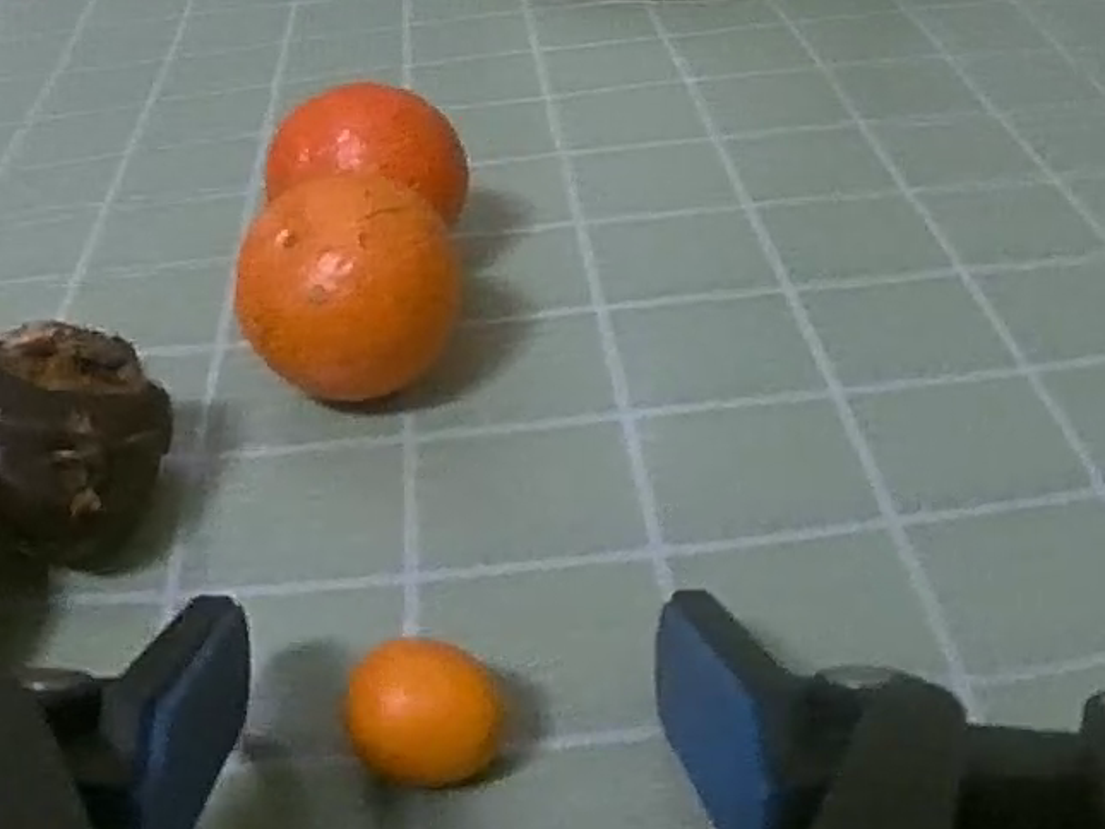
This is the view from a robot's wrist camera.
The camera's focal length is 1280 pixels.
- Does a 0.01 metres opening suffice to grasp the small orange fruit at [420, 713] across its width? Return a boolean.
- False
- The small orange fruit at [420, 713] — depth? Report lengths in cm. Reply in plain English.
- The z-distance from the camera to the small orange fruit at [420, 713] is 15.4 centimetres.
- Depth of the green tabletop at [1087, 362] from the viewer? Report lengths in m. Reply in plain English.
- The estimated depth of the green tabletop at [1087, 362] from the camera is 0.222 metres.
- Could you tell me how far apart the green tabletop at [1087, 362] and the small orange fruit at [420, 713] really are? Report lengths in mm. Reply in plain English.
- The 3D distance between the green tabletop at [1087, 362] and the small orange fruit at [420, 713] comes to 148 millimetres.
